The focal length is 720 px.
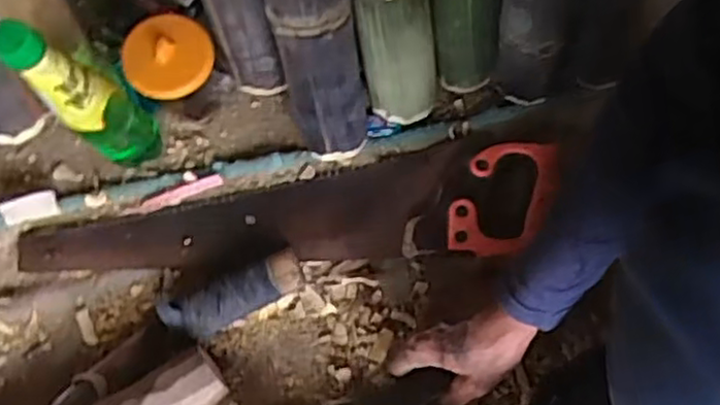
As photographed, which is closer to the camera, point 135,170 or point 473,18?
point 473,18

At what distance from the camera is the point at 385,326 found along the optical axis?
666 mm

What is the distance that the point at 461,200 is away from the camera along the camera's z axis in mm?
672

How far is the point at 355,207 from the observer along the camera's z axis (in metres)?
0.698

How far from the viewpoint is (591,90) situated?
689 mm

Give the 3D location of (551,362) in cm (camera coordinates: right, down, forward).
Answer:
(17.5, 14.6, 64.2)

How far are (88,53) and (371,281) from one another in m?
0.331

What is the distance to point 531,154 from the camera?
2.231ft

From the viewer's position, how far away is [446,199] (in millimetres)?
685

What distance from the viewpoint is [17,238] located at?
72.1cm

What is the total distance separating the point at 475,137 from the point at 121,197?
0.346 meters

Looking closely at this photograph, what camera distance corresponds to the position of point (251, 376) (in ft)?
2.189

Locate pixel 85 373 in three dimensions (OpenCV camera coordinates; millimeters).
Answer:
(-240, 151, 660)

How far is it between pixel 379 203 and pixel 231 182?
5.66 inches

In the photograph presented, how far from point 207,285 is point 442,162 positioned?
0.812 ft

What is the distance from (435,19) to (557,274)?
26.1 cm

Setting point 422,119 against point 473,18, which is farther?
point 422,119

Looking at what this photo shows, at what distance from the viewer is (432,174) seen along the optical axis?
2.293ft

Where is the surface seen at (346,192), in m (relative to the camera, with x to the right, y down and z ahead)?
(-0.013, -0.010, 0.711)

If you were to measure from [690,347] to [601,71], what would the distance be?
546 mm
